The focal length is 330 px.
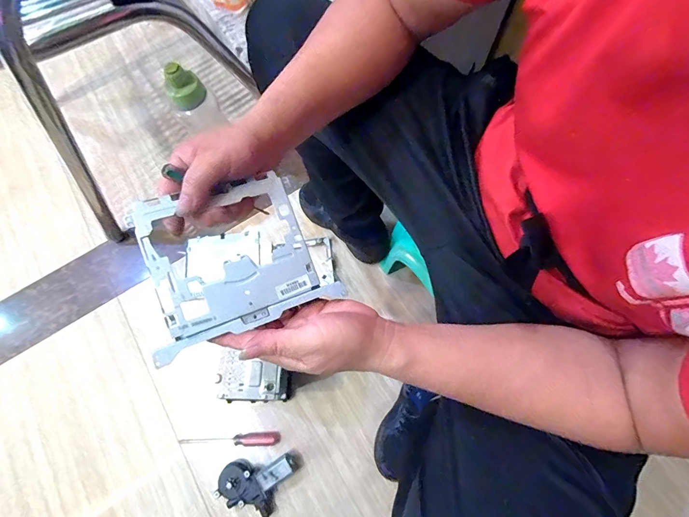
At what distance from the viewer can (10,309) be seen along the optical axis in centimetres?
77.8

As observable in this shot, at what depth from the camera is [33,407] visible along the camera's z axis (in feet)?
2.407

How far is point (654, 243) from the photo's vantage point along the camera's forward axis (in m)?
0.192

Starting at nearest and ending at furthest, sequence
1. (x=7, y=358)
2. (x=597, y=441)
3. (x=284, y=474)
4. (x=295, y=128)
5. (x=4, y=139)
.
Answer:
(x=597, y=441)
(x=295, y=128)
(x=284, y=474)
(x=7, y=358)
(x=4, y=139)

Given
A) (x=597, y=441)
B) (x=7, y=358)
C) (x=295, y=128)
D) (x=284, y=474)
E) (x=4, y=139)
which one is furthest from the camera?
(x=4, y=139)

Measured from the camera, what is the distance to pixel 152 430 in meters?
0.684

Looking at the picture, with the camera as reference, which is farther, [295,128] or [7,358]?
[7,358]

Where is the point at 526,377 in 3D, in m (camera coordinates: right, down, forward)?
(0.148, 0.097, 0.271)

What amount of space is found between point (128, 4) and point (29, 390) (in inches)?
32.14

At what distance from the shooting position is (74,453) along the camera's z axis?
674 millimetres

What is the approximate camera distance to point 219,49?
0.732 m

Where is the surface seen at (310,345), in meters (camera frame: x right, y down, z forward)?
(-0.026, 0.068, 0.262)

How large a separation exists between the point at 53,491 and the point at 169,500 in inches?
9.85

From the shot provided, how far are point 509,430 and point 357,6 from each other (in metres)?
0.445

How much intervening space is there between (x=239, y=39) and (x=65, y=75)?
20.93 inches

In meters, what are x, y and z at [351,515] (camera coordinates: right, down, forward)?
(0.014, 0.490, 0.633)

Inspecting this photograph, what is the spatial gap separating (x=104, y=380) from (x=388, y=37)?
0.835 m

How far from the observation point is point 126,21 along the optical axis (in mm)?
569

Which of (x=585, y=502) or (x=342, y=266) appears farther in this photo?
(x=342, y=266)

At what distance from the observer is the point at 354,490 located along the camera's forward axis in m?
0.646

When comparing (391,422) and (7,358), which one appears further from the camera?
(7,358)

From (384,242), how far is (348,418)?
37.7cm

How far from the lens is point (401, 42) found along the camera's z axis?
0.364 metres
